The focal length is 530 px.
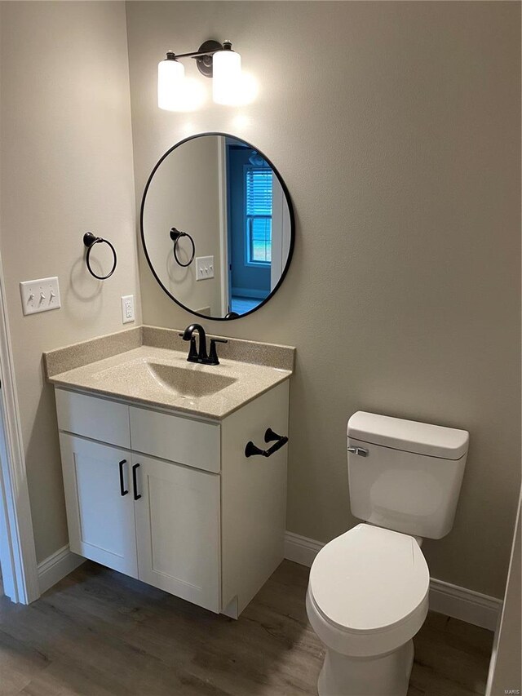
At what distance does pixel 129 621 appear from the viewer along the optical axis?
1.97 metres

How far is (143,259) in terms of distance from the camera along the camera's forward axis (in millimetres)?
2346

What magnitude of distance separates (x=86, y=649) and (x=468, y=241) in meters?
1.91

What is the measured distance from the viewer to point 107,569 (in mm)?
2248

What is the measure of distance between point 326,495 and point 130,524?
0.79 metres

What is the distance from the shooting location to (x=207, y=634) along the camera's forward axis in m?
1.92

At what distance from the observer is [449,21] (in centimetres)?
159

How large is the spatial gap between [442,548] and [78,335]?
1.64 metres

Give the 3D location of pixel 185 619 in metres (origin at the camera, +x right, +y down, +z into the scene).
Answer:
(-0.29, 1.03, 1.99)

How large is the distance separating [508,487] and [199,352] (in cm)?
128

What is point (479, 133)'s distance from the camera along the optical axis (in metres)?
1.62

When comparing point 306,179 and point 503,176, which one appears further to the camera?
point 306,179

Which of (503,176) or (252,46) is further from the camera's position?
(252,46)

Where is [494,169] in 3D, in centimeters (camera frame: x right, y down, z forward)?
(72, -55, 162)

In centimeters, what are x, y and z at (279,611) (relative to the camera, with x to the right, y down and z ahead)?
(7, 102, 204)

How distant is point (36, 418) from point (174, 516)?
646mm

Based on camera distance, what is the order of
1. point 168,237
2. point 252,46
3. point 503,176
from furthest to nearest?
point 168,237
point 252,46
point 503,176

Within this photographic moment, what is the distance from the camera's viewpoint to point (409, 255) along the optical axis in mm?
1810

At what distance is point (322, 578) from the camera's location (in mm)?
1580

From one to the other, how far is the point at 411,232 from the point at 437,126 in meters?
0.34

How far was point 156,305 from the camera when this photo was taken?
2379 millimetres

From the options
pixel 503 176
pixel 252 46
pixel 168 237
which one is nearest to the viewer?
pixel 503 176

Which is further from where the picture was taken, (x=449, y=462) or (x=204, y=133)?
(x=204, y=133)
